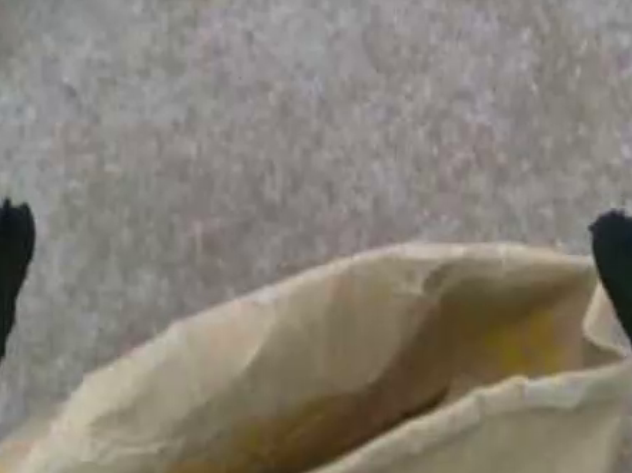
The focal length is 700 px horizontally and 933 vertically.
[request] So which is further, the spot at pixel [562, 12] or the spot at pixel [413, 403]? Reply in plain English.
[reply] The spot at pixel [562, 12] is further away.
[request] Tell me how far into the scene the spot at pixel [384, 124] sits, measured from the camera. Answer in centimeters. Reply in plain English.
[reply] About 25.4 cm.
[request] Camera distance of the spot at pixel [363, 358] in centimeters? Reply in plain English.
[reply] The depth is 16.1 cm.
